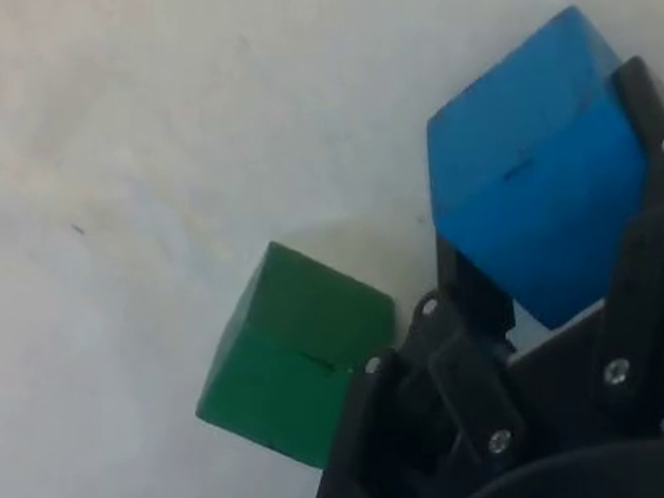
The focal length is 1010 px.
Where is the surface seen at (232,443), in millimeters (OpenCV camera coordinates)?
(-42, 82, 426)

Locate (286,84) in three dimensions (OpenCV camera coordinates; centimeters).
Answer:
(-1.5, -5.3, 33.2)

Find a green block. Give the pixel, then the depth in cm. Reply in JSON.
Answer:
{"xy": [292, 355], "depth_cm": 32.9}

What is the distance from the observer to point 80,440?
0.436 metres

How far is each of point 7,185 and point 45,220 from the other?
17mm

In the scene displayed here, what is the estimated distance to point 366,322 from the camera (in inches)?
13.98

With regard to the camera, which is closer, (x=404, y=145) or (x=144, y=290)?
(x=404, y=145)

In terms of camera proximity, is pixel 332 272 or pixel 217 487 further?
pixel 217 487

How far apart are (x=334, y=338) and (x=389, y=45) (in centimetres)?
9.7

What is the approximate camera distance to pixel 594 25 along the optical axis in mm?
308

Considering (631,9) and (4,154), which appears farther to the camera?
(4,154)

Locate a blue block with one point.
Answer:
(529, 177)

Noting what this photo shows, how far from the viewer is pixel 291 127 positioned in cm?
34.0

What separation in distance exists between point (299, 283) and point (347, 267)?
0.023 meters

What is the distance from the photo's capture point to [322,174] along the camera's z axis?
348mm

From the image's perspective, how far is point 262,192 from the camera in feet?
1.167

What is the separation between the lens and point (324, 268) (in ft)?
1.206

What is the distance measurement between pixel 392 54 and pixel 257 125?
0.052m

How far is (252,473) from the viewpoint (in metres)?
0.434
